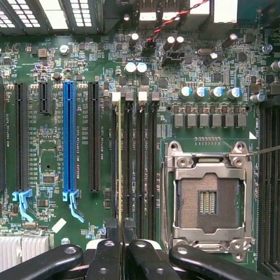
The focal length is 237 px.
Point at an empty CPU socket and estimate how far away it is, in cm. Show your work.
Pixel: (209, 192)
Endpoints: (174, 201), (251, 200)
Span in pixels = √((251 - 174)² + (201 - 200)²) = 77 px
Real span ≈ 6.6 cm
Depth = focal length · real span / span in pixels = 237 · 6.6 / 77 = 20.3 cm
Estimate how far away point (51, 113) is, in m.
0.196
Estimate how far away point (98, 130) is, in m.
0.197
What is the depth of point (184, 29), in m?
0.192
